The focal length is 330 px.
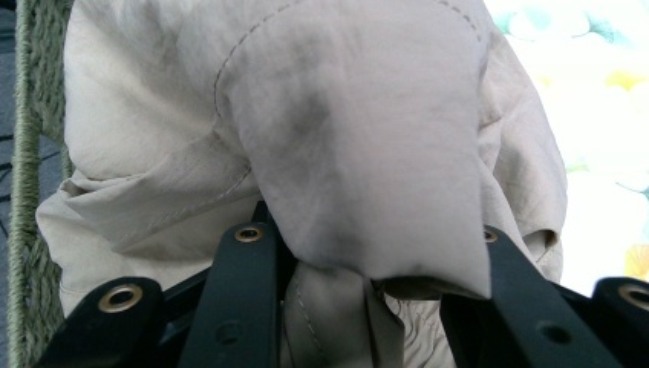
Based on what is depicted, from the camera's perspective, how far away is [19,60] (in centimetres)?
28.2

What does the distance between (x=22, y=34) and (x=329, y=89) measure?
0.36 m

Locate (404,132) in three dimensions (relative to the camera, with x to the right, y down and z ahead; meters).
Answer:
(0.016, -0.010, 0.066)

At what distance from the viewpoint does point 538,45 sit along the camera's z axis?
0.42 m

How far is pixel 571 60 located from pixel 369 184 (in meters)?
0.49

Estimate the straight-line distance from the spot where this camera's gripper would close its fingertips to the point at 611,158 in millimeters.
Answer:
410

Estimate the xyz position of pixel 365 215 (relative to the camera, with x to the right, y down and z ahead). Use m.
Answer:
(0.008, 0.006, 0.064)

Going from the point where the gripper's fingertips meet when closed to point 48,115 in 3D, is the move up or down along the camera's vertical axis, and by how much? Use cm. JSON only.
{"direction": "up", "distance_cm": 6.2}

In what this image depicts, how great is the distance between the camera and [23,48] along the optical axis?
28.5cm

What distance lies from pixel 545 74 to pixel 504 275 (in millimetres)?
439

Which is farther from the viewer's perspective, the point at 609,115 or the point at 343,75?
the point at 609,115

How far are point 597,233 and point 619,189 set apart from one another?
0.06 metres

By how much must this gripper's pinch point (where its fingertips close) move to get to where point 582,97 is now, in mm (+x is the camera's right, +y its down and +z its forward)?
(300, -107, 285)

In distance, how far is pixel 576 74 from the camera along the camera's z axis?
0.41m

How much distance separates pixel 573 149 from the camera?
0.37 metres

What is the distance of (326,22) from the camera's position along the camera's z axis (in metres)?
0.07

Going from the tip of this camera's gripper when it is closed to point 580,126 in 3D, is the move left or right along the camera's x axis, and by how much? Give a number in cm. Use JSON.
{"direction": "right", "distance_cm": 28.8}

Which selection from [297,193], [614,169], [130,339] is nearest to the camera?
[130,339]

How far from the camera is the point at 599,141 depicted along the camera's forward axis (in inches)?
14.88

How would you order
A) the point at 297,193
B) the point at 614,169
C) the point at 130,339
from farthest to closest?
the point at 614,169
the point at 297,193
the point at 130,339

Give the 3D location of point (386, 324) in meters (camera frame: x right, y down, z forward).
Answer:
(0.013, 0.030, 0.072)

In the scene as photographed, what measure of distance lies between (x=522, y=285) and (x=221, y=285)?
0.187 feet

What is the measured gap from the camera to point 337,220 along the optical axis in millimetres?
68

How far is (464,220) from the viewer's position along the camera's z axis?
0.06 m

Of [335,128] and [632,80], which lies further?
[632,80]

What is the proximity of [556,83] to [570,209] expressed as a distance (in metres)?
0.16

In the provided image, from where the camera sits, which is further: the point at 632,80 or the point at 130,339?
the point at 632,80
